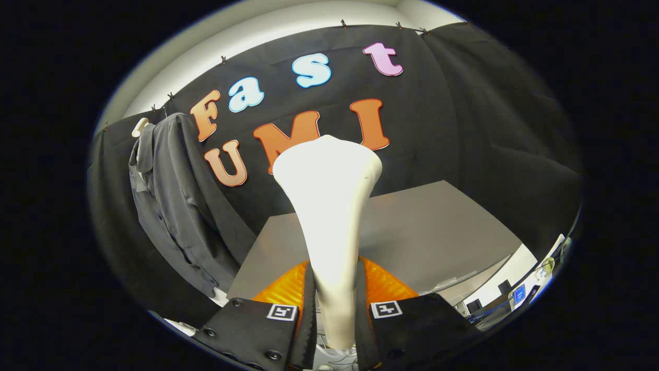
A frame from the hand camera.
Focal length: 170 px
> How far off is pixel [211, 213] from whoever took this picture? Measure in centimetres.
30.4
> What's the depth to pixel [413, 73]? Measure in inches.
27.4
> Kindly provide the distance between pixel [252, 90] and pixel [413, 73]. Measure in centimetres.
99.0
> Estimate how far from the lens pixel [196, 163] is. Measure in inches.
11.1
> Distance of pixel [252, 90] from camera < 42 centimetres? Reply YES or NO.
NO
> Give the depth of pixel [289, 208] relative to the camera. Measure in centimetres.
116.5
